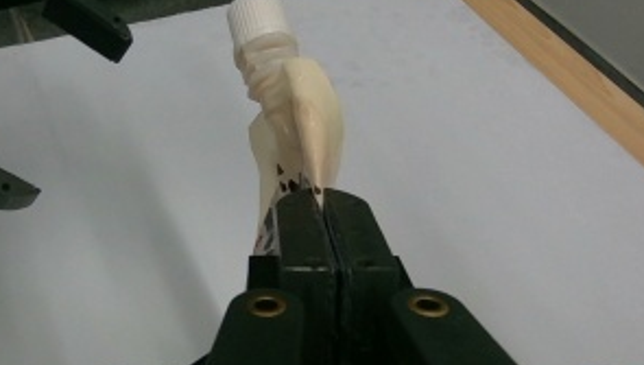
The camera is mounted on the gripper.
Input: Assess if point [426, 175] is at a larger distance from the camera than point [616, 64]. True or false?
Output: False
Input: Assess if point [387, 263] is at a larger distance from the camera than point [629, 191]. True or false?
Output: False
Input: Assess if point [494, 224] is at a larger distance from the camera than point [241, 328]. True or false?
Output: True
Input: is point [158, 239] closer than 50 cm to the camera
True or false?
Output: True
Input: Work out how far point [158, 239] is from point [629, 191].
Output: Approx. 33.0 cm
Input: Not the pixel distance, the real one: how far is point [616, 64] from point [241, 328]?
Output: Approx. 160.3 cm
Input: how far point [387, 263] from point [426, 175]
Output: Approx. 26.6 cm
